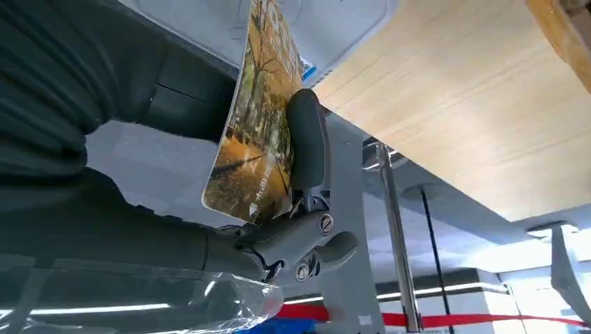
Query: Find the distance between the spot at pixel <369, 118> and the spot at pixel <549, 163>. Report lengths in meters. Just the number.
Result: 0.227
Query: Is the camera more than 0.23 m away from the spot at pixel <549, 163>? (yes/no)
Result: yes
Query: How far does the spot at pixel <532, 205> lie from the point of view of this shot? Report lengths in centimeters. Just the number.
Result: 43.6
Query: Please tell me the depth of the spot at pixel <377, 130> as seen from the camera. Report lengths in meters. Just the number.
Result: 0.270
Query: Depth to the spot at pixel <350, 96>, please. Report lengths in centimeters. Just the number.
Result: 23.1
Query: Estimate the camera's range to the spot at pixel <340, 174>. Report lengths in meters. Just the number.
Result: 1.358
